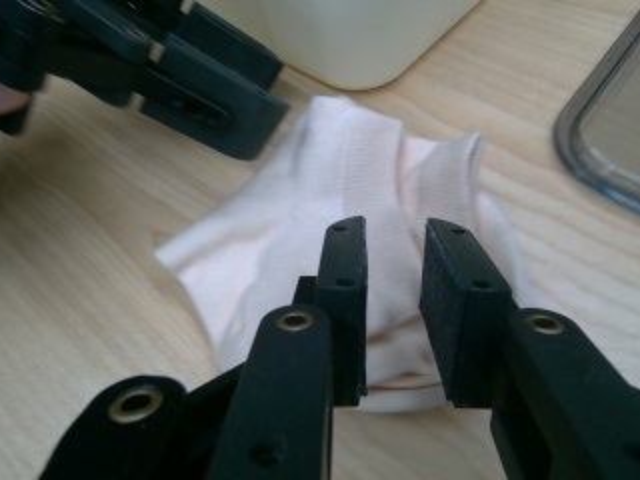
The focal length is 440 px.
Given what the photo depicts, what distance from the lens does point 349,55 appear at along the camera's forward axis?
173 millimetres

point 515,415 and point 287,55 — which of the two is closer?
point 515,415

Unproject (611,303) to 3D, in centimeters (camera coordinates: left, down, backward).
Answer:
(-9.2, 2.0, -13.0)

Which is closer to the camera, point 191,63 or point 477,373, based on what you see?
point 477,373

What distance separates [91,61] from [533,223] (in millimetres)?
143

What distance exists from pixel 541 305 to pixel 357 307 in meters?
0.088

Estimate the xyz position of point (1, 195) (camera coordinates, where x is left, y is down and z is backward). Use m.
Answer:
(0.136, -0.019, -0.198)

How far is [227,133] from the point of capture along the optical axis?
5.68 inches

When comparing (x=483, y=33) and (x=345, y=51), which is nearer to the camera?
(x=345, y=51)

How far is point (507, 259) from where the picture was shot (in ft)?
0.413

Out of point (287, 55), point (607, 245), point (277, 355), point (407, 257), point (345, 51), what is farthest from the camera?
point (287, 55)

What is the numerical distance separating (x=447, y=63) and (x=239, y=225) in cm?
12.6

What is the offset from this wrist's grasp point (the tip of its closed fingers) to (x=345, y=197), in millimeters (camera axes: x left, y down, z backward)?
(12, -18, -10)

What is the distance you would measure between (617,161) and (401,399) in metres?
0.121

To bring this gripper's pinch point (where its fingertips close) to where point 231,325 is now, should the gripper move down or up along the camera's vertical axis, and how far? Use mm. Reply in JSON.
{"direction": "down", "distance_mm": 19}

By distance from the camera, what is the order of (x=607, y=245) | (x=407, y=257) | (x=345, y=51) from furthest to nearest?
(x=345, y=51) > (x=607, y=245) > (x=407, y=257)

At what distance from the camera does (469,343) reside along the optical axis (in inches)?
2.83

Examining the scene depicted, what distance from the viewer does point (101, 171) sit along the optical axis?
19.6 centimetres

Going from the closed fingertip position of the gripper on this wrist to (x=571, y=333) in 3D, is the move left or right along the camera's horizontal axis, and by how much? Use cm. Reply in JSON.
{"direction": "right", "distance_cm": 2.0}

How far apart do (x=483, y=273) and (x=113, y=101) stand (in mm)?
113

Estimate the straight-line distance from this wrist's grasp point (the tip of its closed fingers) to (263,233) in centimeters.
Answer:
4.6

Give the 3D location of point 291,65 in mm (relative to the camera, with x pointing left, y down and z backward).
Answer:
(13, -82, -205)

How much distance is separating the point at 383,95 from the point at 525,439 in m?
0.161

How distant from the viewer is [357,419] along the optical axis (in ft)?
0.406

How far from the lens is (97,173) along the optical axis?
7.73 inches

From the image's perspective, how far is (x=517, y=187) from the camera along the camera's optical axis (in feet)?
0.514

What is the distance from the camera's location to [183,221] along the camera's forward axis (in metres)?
0.175
